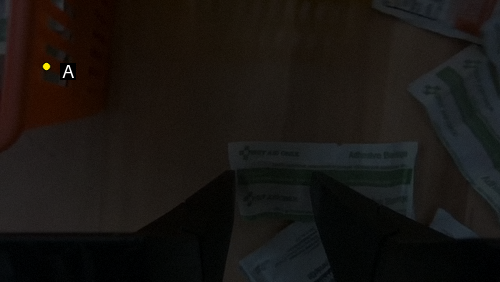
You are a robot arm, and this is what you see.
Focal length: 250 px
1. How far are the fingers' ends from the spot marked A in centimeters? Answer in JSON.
{"answer_cm": 8.7}
